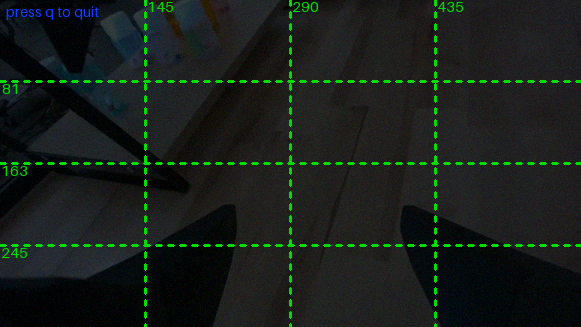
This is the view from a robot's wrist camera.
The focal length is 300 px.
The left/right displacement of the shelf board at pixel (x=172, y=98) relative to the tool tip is 14.0 cm left.
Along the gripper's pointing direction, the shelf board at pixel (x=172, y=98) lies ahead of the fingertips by 22.3 cm.
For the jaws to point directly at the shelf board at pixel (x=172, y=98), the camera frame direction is up.
